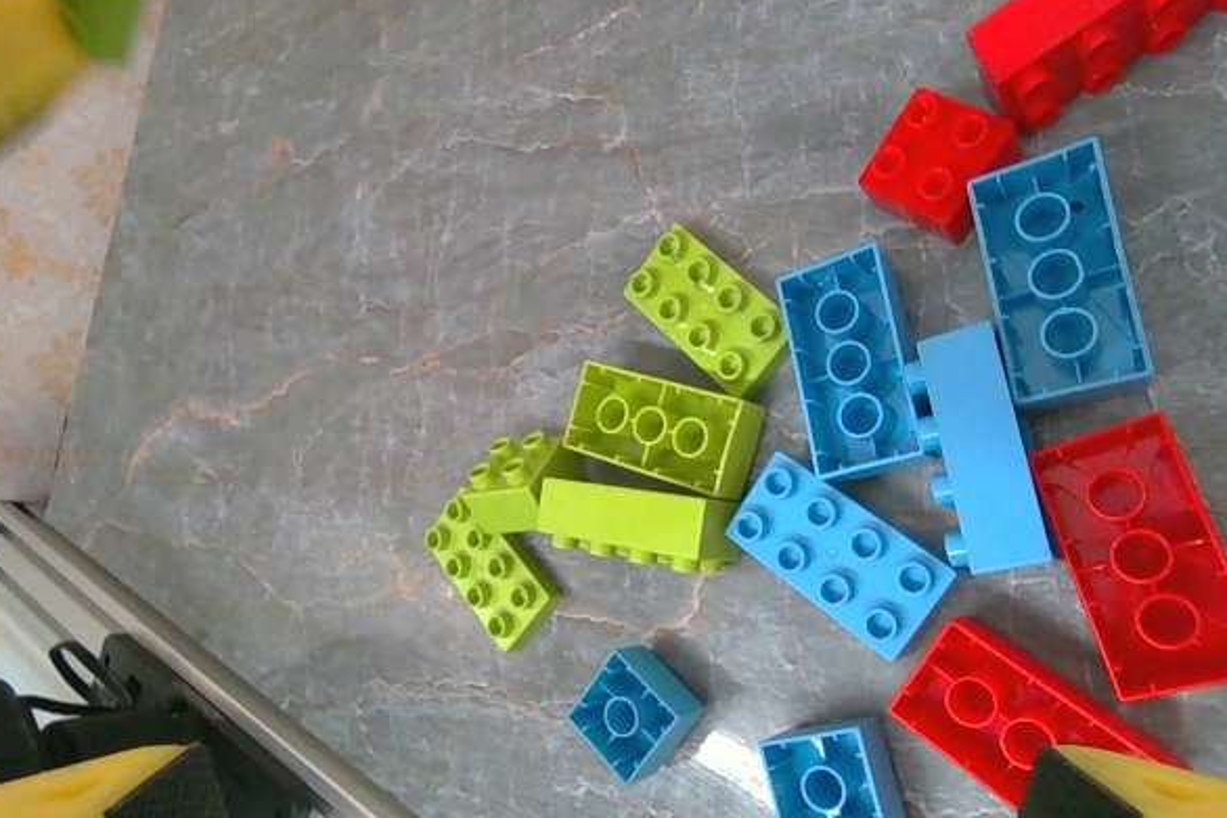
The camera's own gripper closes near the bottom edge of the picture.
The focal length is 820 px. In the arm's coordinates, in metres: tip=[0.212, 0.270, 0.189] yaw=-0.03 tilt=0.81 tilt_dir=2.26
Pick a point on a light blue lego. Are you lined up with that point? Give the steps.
Light blue lego: at (1052, 247)
Where the gripper would land if it went straight down: (946, 664)
Gap right in the image ≈ 0.032 m
Gap up in the image ≈ 0.110 m
Image right, in the arm's axes = (cos(yaw), sin(yaw)) = (cos(-0.03), sin(-0.03)) = (1.000, -0.030)
Image up, in the arm's axes = (-sin(yaw), cos(yaw)) = (0.030, 1.000)
Move = gap right × image right + gap up × image up = 0.032 × (1.000, -0.030) + 0.110 × (0.030, 1.000) = (0.035, 0.109) m
Goal = tip + move = (0.212, 0.270) + (0.035, 0.109) = (0.247, 0.379) m
Distance to move = √(0.035² + 0.109²) = 0.114 m
Lined up (within 0.02 m)? 0.114 ≥ 0.02, so no
